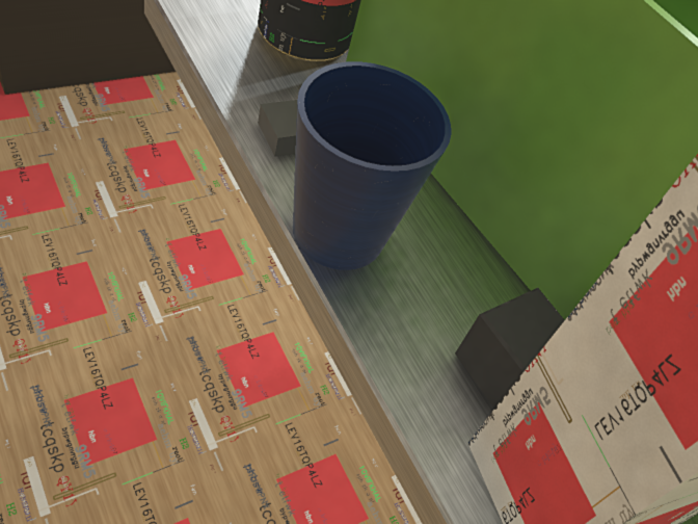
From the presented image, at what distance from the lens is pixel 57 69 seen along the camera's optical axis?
58.05 inches

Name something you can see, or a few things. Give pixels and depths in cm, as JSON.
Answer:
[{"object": "cube", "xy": [508, 342], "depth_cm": 34.5}, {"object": "cup", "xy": [370, 130], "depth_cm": 39.5}]

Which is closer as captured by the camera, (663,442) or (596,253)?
(663,442)

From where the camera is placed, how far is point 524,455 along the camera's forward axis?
30.8cm

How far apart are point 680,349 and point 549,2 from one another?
7.59 inches

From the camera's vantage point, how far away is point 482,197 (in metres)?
0.427

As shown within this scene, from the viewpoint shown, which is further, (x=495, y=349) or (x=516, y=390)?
(x=495, y=349)

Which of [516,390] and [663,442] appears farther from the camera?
[516,390]

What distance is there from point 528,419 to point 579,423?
3.4cm

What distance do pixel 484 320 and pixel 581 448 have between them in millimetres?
93

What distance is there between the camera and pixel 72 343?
1185mm

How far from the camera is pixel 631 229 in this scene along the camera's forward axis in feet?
1.133

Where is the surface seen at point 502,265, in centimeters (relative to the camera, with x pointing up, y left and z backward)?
(-0.2, -9.0, -42.9)

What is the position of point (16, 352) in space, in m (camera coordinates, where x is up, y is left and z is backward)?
(-0.138, 0.505, -1.157)

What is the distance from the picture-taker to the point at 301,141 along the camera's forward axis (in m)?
0.344

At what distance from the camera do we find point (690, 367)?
0.706ft

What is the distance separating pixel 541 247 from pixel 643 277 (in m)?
0.173

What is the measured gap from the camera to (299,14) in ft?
1.546
